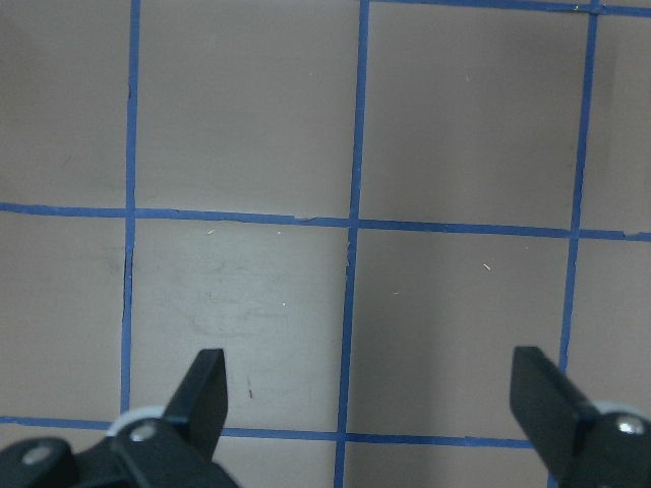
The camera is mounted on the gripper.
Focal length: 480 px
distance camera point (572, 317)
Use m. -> 0.524 metres
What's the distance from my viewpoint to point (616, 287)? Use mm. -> 522 millimetres
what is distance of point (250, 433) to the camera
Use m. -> 0.528 metres
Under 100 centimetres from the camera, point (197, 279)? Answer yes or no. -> yes
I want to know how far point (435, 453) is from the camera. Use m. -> 0.532 metres
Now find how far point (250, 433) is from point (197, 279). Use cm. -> 18.2 centimetres
